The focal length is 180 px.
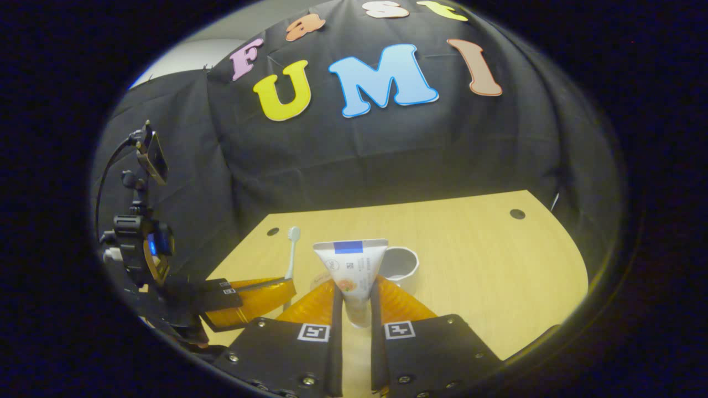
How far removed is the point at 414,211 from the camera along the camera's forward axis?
519 mm

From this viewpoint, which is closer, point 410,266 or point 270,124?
point 410,266

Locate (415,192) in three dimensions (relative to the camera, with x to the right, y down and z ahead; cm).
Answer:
(22.2, -4.7, 63.3)

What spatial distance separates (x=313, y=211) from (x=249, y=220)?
560mm

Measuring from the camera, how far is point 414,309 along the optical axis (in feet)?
0.277

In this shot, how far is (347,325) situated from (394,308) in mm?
236

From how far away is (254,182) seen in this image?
84.2 centimetres

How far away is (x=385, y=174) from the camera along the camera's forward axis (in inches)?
25.10

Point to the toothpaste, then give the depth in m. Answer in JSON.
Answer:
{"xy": [354, 270], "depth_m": 0.115}

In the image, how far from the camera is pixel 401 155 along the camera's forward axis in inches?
23.03

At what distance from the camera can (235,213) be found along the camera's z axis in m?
0.865

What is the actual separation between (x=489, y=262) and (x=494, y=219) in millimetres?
164

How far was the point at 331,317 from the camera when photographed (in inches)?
3.23

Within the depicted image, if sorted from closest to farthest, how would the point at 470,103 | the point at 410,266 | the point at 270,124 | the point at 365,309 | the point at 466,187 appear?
the point at 365,309
the point at 410,266
the point at 470,103
the point at 466,187
the point at 270,124

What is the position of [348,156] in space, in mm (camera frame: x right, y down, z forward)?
(-28, -206, 656)

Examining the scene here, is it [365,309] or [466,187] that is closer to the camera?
[365,309]

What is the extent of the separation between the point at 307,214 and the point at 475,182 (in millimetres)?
646

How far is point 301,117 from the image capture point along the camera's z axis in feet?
2.105
